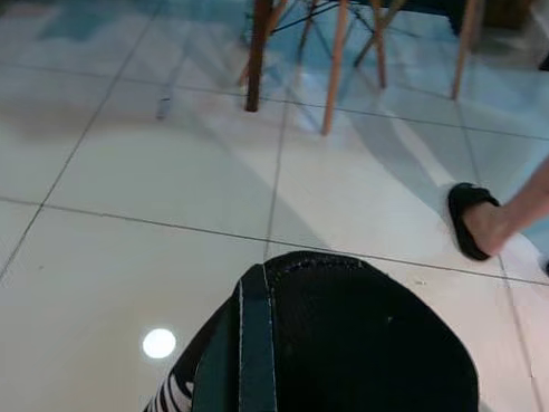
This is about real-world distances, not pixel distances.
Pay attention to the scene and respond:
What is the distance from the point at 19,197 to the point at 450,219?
41.11 inches

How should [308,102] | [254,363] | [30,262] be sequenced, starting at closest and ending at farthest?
[254,363] < [30,262] < [308,102]

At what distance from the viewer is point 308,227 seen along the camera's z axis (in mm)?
1082

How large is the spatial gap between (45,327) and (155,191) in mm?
397

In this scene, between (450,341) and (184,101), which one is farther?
(184,101)

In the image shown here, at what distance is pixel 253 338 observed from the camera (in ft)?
0.290

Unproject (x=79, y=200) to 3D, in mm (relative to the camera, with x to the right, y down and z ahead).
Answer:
(-463, -13, 1058)

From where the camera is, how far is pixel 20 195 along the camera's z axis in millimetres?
1049

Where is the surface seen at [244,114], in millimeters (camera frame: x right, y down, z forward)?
(-87, -266, 1329)

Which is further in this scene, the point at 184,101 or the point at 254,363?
the point at 184,101

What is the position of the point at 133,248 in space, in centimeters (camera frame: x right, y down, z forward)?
(-31.2, 9.4, 98.7)

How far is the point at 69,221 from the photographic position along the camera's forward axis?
1.016 metres

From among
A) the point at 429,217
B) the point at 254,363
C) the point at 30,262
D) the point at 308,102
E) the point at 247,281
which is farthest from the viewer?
the point at 308,102

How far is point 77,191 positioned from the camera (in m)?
1.075

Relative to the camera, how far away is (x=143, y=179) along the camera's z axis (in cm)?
112.2

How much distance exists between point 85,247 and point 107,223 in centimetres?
7.5

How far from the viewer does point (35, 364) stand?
81.2cm

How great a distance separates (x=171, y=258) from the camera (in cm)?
98.0

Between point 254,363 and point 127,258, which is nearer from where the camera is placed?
point 254,363

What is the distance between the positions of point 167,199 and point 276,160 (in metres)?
0.310

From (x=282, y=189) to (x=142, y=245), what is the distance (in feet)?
1.225

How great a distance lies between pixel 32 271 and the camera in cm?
92.6

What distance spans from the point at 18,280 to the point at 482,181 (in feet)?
3.806
